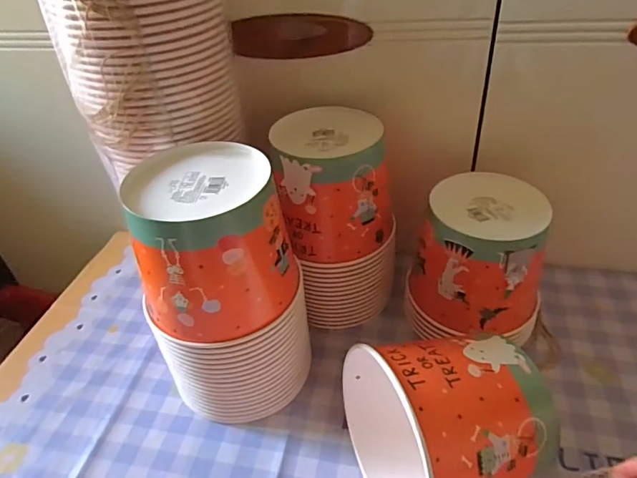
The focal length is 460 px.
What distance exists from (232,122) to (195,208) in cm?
16.7

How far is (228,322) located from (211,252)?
76mm

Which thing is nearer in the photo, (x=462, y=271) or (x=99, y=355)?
(x=462, y=271)

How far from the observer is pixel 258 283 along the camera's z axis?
0.420m

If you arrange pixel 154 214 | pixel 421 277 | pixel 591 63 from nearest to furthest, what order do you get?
pixel 154 214 < pixel 421 277 < pixel 591 63

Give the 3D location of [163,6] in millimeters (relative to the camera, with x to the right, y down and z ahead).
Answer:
(-140, -210, 416)

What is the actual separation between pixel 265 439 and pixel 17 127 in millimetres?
903

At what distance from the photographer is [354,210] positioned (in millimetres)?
509

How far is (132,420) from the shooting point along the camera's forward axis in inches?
20.70

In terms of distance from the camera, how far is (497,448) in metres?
0.356

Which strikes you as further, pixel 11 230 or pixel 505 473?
pixel 11 230

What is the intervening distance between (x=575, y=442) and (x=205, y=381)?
1.258 feet

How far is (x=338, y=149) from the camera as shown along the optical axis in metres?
0.498

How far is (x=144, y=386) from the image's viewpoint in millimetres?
561

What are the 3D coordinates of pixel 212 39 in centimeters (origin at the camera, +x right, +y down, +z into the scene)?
(-10.7, -20.1, 46.4)

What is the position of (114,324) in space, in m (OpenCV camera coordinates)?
(-0.287, 0.120, 0.648)

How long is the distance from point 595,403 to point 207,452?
16.81 inches

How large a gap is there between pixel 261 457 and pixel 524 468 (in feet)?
0.839

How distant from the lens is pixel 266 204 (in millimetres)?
398

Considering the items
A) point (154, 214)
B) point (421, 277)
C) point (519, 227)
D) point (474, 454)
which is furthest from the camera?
point (421, 277)

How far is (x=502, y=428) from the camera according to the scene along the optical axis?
14.21 inches

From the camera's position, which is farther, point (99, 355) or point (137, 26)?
point (99, 355)

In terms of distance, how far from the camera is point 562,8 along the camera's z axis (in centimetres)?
82.5
